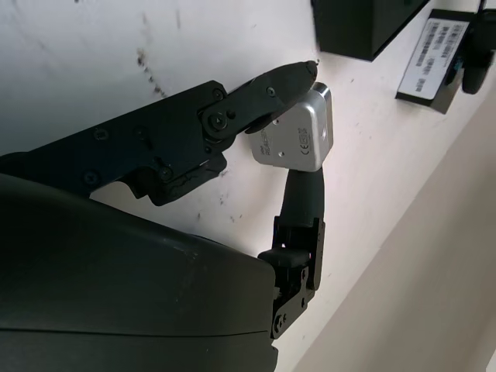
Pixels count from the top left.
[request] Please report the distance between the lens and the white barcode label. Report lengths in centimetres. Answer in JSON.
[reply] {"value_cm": 30.4}
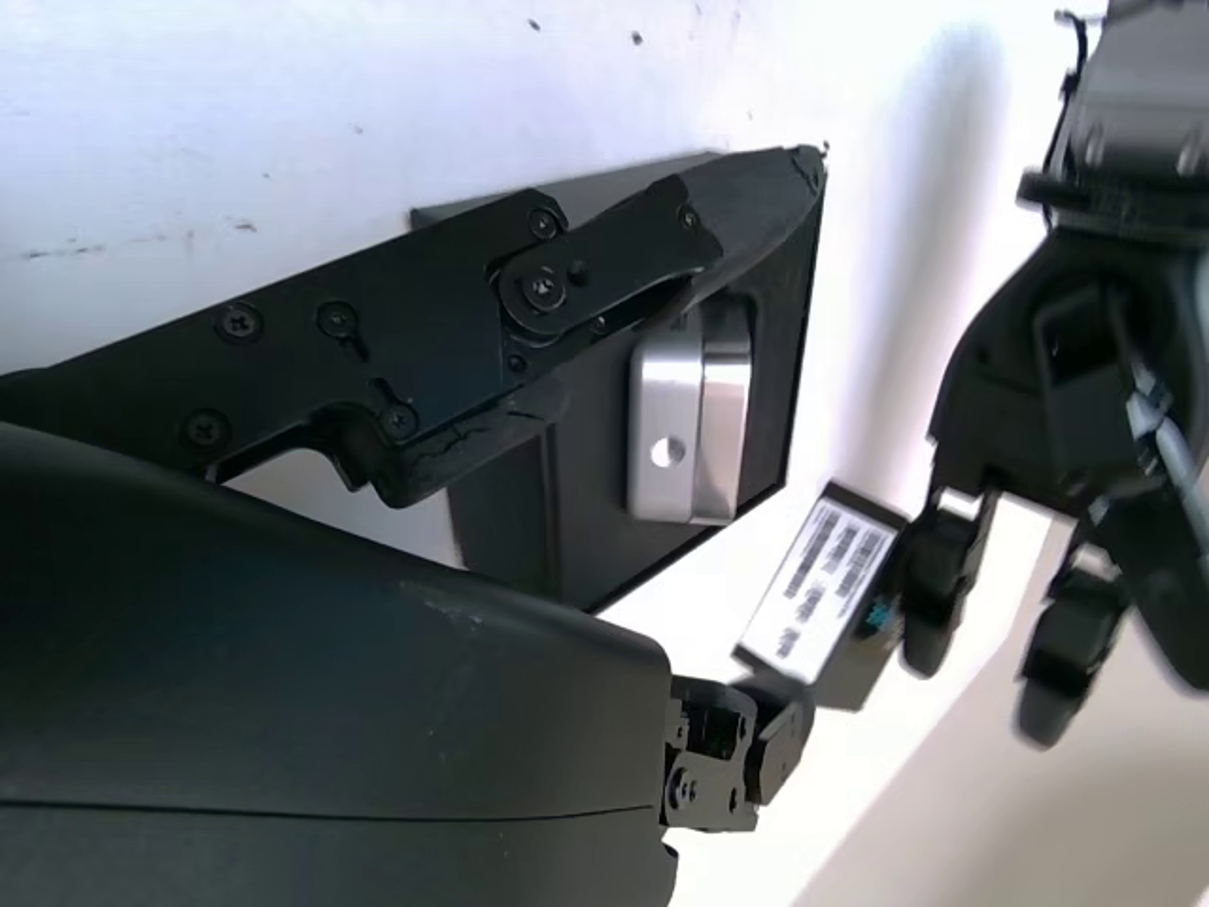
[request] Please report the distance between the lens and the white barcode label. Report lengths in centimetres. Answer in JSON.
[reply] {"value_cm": 32.2}
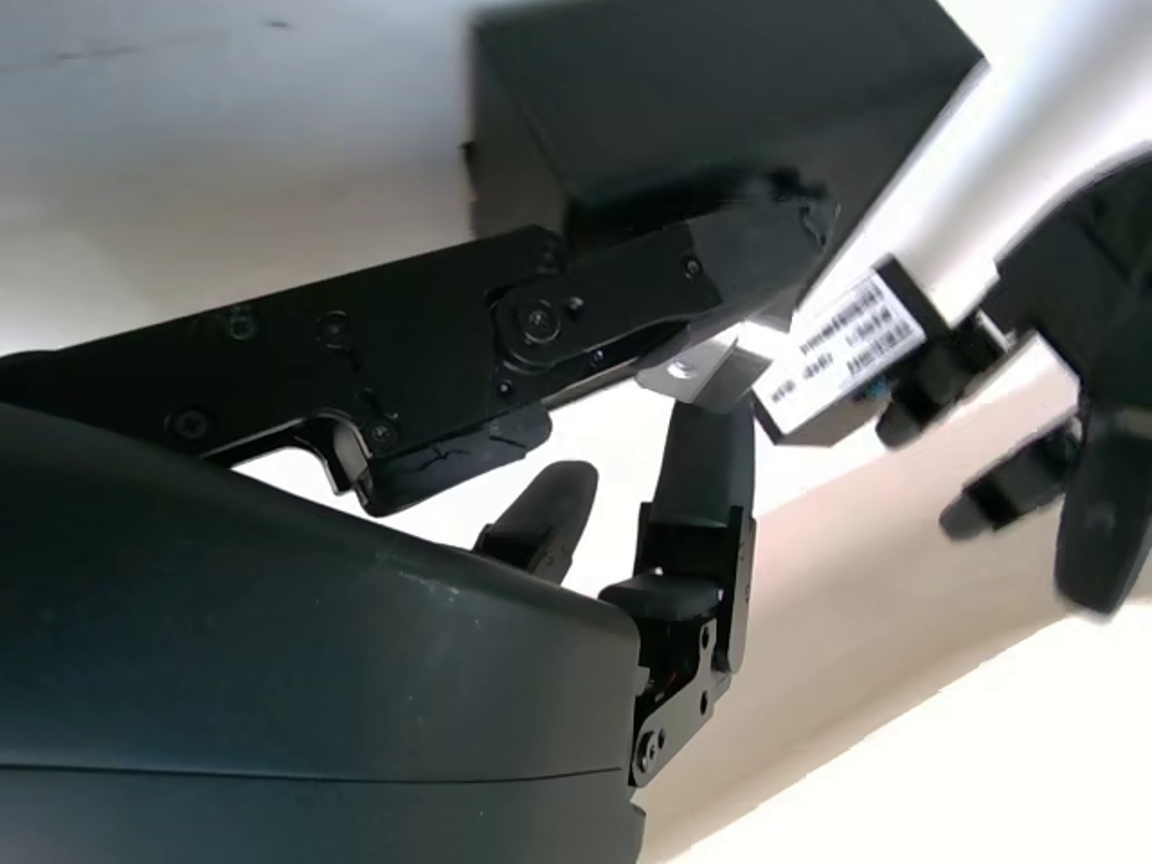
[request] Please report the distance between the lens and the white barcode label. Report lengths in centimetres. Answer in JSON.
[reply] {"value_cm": 31.8}
